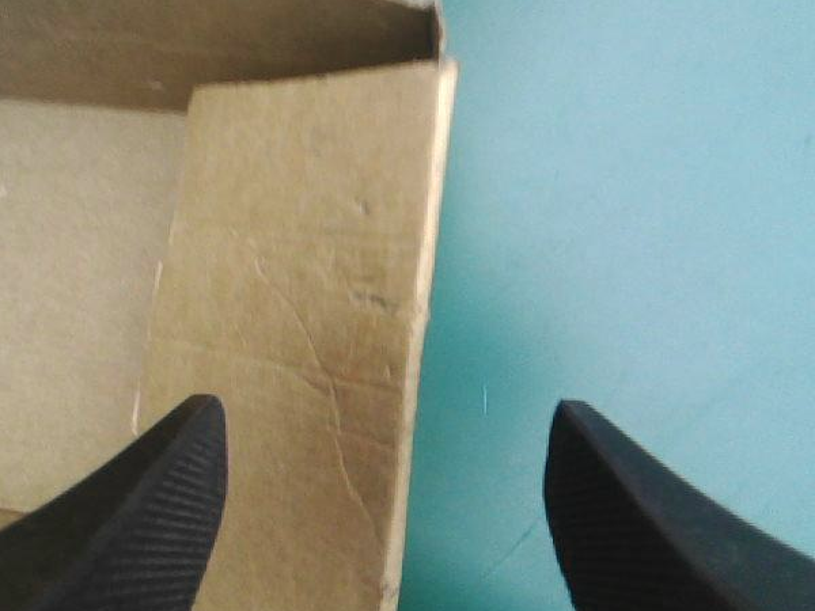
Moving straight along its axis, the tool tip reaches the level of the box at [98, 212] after 6.1 inches.
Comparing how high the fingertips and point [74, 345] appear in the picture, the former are lower.
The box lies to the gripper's left.
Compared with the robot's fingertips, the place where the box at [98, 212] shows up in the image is higher.
